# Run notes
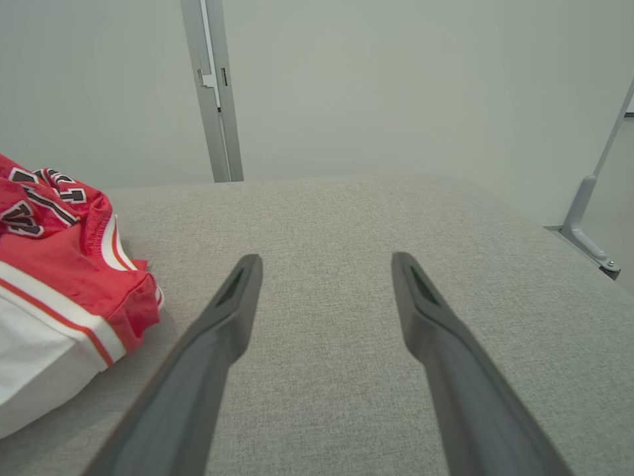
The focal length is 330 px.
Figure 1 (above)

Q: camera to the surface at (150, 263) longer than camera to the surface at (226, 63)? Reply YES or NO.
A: NO.
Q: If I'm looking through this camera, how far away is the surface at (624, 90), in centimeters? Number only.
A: 79.9
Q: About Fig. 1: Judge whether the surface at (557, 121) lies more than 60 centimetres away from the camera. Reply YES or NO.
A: YES.
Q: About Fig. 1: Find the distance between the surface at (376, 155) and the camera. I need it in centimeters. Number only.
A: 79.5
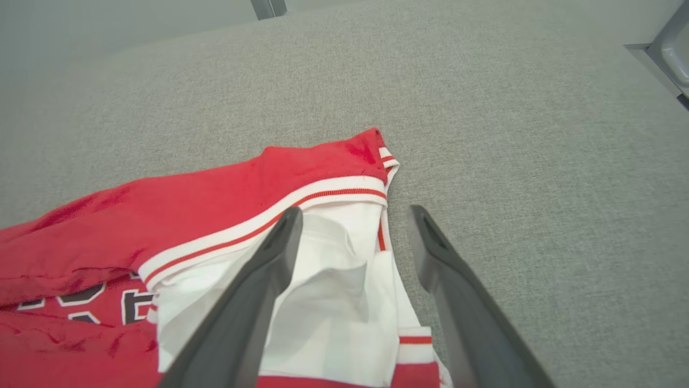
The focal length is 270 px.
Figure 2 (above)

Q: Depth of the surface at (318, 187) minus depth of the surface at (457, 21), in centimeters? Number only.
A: -9.8
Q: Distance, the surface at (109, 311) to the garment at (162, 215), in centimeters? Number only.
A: 7.1
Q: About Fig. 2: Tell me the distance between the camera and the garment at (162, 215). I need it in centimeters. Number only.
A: 19.1
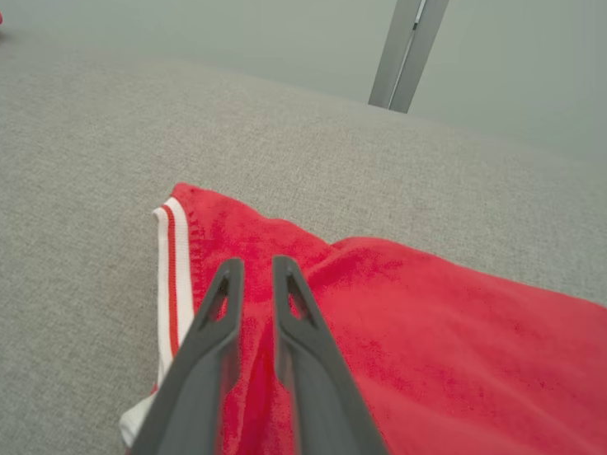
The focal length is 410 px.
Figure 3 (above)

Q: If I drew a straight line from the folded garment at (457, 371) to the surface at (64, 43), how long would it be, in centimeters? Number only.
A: 47.7
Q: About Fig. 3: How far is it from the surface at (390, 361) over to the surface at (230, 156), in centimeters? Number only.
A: 18.5
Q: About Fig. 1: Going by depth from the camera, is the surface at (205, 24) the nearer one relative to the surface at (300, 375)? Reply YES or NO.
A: NO.
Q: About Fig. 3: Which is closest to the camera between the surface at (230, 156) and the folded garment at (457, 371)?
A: folded garment at (457, 371)
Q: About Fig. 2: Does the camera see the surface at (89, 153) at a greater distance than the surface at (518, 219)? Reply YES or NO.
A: YES.
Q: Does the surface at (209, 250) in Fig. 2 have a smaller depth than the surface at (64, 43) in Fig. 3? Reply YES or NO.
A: YES.
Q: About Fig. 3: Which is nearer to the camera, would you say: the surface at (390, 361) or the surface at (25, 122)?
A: surface at (390, 361)
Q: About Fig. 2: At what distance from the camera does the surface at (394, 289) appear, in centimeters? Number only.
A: 15.3
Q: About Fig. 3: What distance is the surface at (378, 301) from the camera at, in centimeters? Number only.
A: 18.8
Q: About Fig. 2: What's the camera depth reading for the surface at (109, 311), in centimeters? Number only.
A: 17.3
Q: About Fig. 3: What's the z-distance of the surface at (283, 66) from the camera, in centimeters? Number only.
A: 71.4
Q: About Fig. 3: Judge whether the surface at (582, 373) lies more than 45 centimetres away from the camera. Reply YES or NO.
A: NO.
